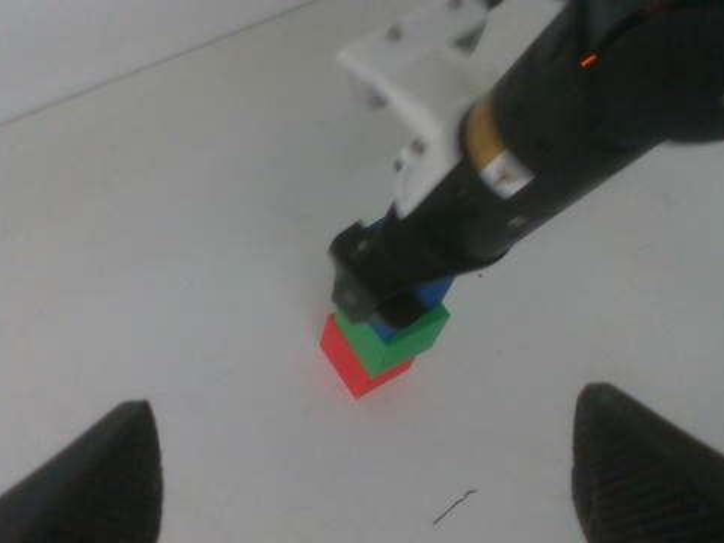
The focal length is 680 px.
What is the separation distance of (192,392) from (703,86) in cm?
38.9

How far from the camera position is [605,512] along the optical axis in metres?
0.11

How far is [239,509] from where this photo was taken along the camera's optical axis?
0.45 meters

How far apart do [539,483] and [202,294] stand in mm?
285

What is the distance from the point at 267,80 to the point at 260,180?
124 millimetres

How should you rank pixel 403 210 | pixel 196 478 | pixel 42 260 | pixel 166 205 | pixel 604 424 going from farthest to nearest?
pixel 166 205 → pixel 42 260 → pixel 196 478 → pixel 403 210 → pixel 604 424

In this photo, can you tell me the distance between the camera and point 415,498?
0.47 metres

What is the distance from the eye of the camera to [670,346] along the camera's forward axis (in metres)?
0.56

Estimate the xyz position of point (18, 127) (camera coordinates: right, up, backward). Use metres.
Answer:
(-0.297, 0.125, -0.592)

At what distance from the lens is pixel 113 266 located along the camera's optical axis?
1.744ft

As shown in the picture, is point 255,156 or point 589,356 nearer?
point 589,356

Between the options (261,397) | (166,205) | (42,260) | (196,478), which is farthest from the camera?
(166,205)

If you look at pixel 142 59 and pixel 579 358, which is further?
pixel 142 59

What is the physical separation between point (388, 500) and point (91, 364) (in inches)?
9.05

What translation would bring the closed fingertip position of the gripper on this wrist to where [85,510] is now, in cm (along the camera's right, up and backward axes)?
(-3.9, -0.2, 3.0)

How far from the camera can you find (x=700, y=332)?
571mm

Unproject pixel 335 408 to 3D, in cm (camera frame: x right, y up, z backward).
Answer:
(-1.9, -9.9, -49.3)

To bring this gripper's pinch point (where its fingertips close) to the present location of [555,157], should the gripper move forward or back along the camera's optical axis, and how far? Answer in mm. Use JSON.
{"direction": "forward", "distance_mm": 130}

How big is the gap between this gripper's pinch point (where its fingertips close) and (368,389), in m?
0.39

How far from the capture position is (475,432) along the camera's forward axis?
497mm

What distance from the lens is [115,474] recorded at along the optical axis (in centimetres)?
9.8

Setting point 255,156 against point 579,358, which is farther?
point 255,156

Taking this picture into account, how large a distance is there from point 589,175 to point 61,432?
1.245 feet

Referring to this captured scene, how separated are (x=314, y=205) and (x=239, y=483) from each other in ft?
0.80

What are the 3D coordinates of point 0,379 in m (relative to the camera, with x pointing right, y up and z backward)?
(-0.250, -0.075, -0.471)

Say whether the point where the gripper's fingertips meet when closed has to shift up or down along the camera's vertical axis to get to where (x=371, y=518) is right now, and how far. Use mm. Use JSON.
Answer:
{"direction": "down", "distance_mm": 135}

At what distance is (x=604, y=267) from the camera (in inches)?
23.46
